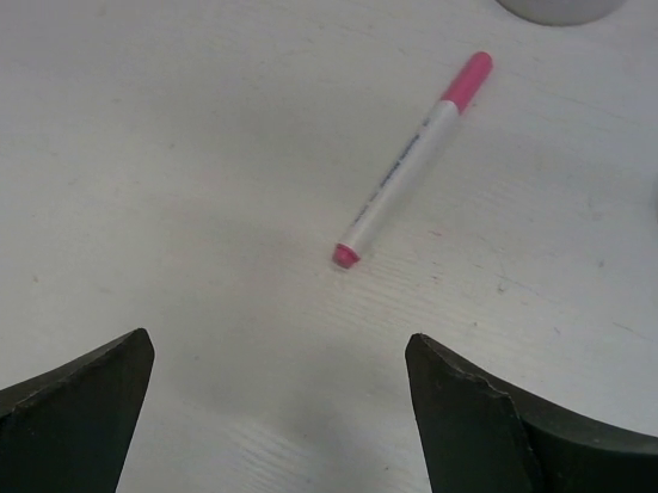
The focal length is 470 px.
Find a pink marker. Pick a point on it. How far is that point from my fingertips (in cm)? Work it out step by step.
Where the fingertips would meet: pixel (277, 345), depth ≈ 14.9 cm
Pink marker: pixel (438, 124), depth ≈ 22.2 cm
Forward = object depth − fingertip depth = 22.2 − 14.9 = 7.3 cm
Right of the fingertips ≈ 7.4 cm
Down from the fingertips ≈ -9.7 cm
Straight-line distance = √(forward² + right² + down²) = √(7.3² + 7.4² + (-9.7)²) = 14.2 cm
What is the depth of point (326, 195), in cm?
23.2
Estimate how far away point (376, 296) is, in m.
0.23
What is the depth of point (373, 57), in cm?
23.7
